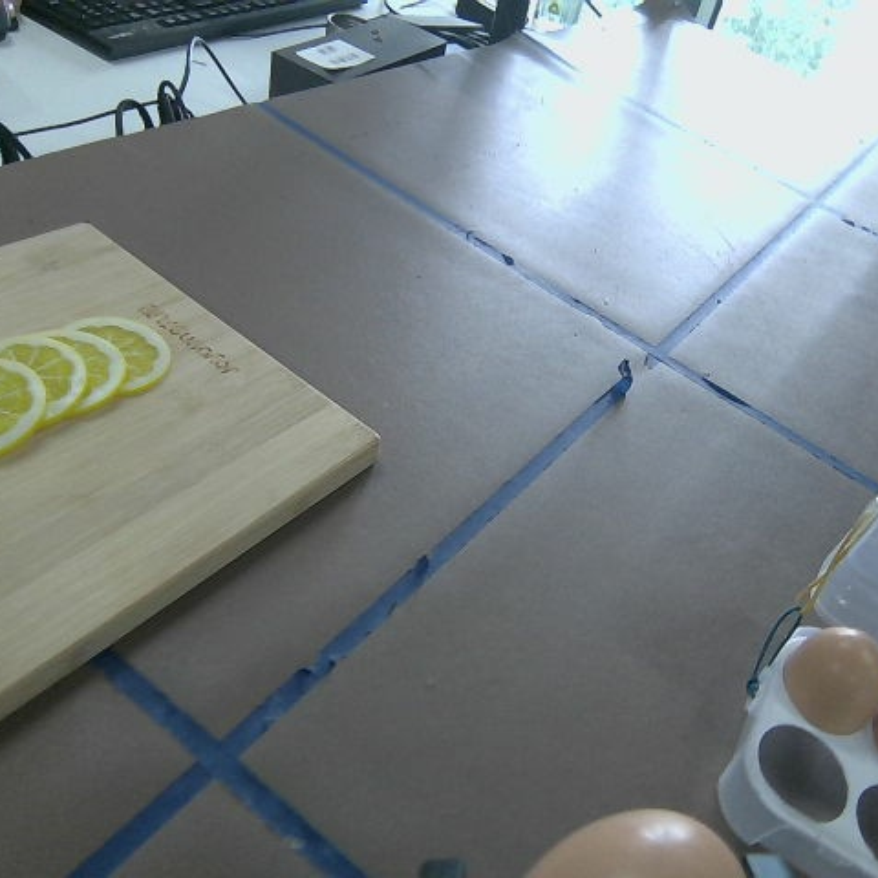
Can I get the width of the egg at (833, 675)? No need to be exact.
The egg at (833, 675): about 5 centimeters.

